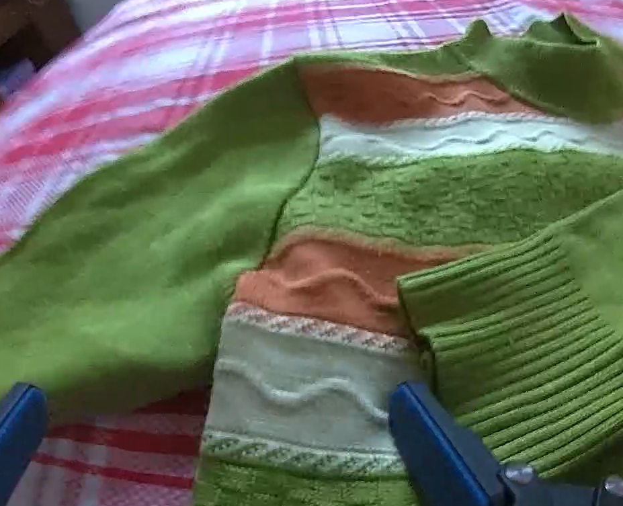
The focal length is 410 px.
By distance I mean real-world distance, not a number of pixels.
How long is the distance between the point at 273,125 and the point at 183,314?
4.69 inches

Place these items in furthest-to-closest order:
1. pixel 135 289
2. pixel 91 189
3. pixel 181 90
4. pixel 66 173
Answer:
pixel 181 90
pixel 66 173
pixel 91 189
pixel 135 289

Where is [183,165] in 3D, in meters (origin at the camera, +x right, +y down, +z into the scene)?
(-0.063, -0.044, 0.195)

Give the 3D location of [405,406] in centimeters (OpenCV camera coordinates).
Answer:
(2.6, 3.8, 9.8)

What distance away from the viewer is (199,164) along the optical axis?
0.197 meters

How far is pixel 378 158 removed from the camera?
179mm

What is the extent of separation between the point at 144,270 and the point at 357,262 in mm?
83

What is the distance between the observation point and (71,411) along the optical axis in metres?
0.113

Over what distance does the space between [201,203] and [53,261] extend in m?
0.075

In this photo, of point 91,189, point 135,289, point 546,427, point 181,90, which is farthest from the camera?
point 181,90

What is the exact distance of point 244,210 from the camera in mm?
159

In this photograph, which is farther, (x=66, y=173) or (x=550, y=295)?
(x=66, y=173)

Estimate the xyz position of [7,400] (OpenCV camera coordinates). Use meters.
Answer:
(-0.076, 0.039, 0.079)

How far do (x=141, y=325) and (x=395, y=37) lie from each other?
0.283m

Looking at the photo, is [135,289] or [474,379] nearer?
[474,379]

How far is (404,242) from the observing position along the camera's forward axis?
0.474 feet

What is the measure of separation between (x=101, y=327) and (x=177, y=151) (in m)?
0.107

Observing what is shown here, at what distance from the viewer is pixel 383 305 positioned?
0.411ft

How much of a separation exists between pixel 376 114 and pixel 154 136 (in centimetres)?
13.0

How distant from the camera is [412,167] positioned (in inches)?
6.75

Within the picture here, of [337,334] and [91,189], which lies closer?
[337,334]

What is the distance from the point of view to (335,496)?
9.0cm

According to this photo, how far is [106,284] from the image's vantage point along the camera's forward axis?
0.150m
